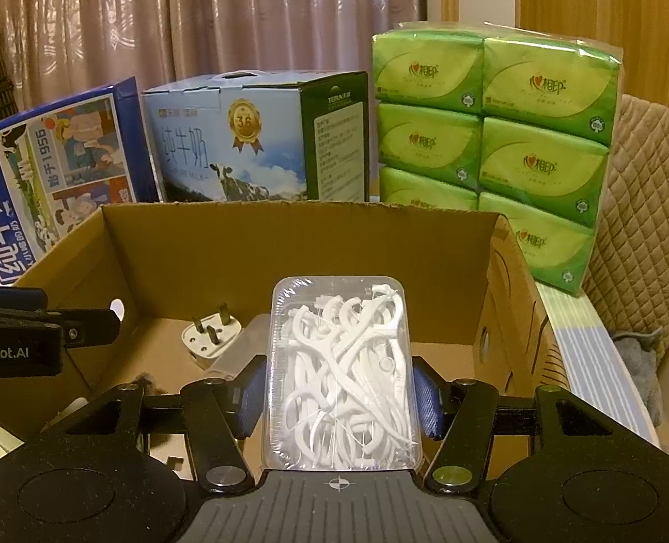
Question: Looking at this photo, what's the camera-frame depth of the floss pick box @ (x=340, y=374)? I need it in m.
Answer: Looks like 0.121 m.

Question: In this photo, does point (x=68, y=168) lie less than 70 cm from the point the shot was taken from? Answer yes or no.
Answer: yes

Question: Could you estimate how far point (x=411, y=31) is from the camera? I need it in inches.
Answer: 13.6 in from the camera.

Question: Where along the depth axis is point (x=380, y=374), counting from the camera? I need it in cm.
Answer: I'd say 12.1 cm.

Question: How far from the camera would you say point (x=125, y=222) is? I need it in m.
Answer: It's 0.298 m away.

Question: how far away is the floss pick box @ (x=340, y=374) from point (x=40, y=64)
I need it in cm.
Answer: That's roughly 189.2 cm.

